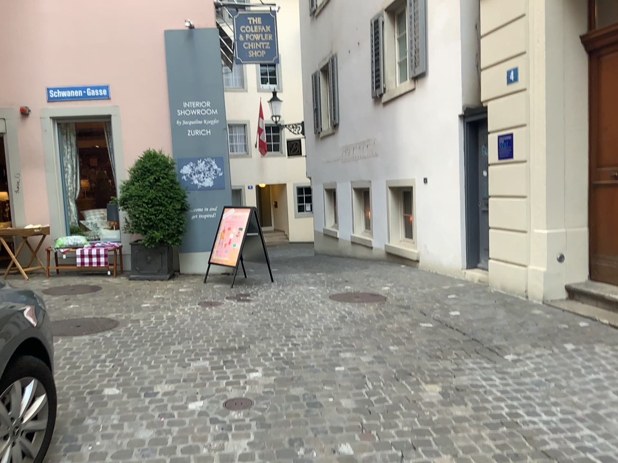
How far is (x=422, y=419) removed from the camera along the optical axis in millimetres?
2869

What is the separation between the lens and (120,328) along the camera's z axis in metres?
4.48

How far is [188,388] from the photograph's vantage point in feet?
10.6

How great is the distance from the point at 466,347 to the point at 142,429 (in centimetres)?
252

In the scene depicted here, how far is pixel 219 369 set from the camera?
11.7 feet

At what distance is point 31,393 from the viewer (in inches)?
90.4

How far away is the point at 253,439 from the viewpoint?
2641 mm

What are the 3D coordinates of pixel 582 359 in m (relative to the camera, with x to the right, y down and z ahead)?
(2.04, 0.94, 3.76)

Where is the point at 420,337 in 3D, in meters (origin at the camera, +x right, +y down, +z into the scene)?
(0.97, 0.89, 4.29)

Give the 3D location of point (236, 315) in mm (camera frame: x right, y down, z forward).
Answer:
(-644, 807, 4918)

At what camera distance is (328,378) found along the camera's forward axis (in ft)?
11.2

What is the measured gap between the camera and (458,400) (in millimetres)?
3111

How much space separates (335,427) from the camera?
2.78m

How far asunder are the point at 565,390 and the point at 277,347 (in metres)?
2.02
